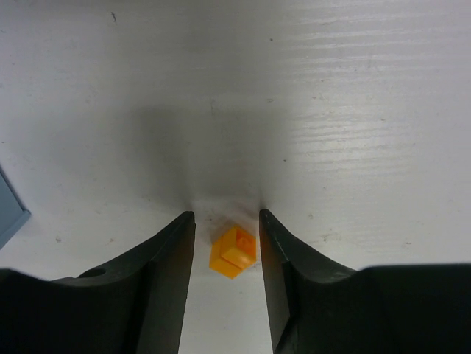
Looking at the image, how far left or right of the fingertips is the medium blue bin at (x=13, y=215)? 11.1 centimeters to the left
